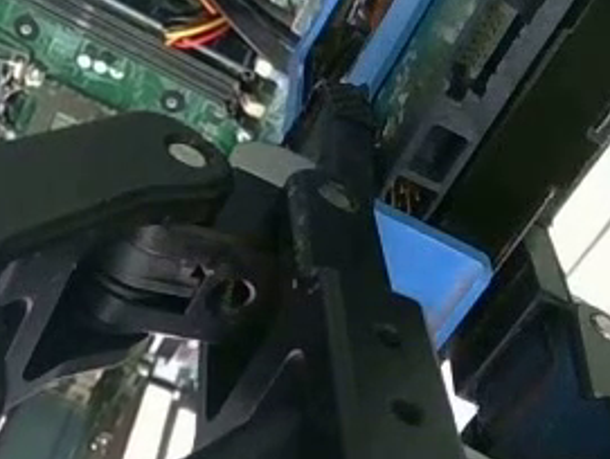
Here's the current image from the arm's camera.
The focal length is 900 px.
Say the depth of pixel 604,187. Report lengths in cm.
46.7 centimeters

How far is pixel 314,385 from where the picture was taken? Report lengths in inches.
3.3 inches

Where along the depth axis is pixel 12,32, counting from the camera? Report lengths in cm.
43.0 centimeters

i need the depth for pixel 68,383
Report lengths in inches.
19.7 inches

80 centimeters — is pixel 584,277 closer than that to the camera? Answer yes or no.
yes

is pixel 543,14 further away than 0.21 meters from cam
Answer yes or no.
no

